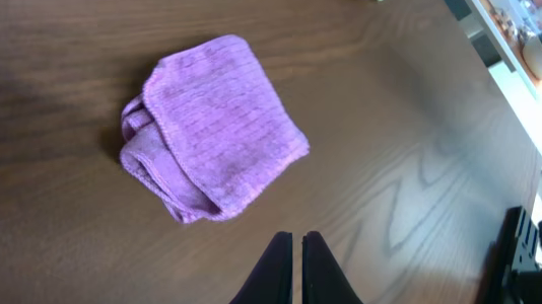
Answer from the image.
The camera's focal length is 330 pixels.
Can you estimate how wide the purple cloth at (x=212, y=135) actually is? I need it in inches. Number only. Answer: 5.1
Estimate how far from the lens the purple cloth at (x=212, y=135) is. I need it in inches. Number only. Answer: 9.5
